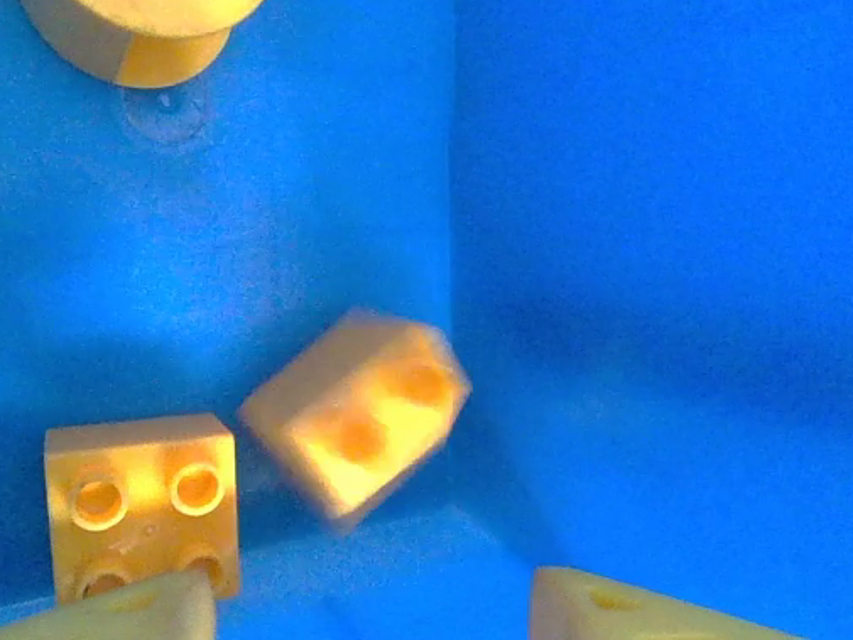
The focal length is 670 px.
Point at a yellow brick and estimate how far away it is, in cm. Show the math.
Location: (139, 490)
Endpoints: (48, 513), (236, 504)
Size in pixels = √((236 - 48)² + (513 - 504)²) = 188 px
Actual size ≈ 3.1 cm
Distance from the camera = focal length × actual size / size in pixels = 670 × 3.1 / 188 = 11.0 cm
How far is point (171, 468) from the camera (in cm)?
11.5
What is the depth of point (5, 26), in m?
0.112
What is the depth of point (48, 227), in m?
0.119
